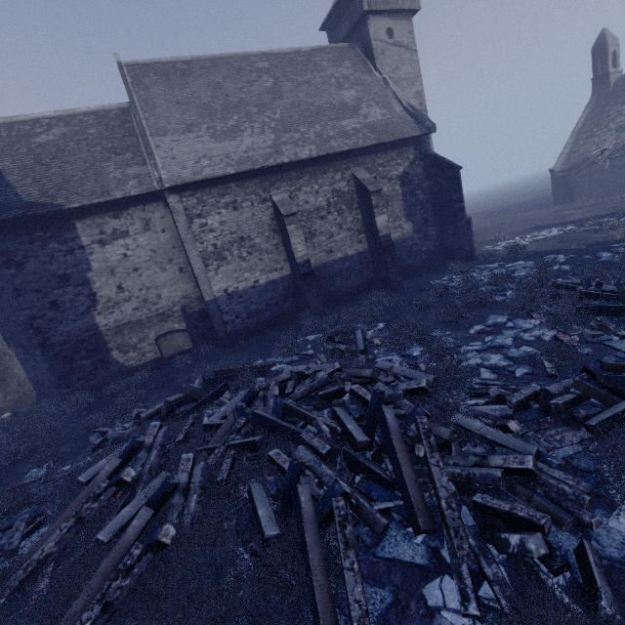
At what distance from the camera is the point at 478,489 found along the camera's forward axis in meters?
4.02

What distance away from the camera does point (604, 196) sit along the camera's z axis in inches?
1005

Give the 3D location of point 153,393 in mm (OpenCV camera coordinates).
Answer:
(-5630, 2858, 11086)

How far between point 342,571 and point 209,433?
14.0ft

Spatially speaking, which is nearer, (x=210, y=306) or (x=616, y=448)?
(x=616, y=448)

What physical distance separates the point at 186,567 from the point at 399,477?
2916mm

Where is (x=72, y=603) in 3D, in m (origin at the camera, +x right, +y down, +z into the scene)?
(-2.94, 3.57, 3.84)

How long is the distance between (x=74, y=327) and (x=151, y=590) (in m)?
11.7

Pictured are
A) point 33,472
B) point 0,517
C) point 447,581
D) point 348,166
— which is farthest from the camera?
point 348,166

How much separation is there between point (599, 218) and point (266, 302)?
19.8 meters

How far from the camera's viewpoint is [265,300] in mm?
14258

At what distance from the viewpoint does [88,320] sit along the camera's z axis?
487 inches

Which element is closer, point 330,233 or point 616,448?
point 616,448

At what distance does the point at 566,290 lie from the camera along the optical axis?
8.70 m

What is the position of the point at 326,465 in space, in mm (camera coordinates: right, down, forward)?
(218, 2348, 4801)

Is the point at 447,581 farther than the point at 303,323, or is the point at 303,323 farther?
the point at 303,323

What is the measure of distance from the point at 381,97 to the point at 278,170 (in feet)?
25.9

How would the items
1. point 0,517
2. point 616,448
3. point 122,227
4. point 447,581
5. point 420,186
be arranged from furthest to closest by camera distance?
point 420,186, point 122,227, point 0,517, point 616,448, point 447,581

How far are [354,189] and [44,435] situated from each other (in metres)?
15.1

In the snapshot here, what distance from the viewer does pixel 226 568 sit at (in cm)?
386

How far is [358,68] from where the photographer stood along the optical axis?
17.2m

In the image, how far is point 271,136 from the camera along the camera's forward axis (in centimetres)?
1419

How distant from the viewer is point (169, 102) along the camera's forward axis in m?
13.9
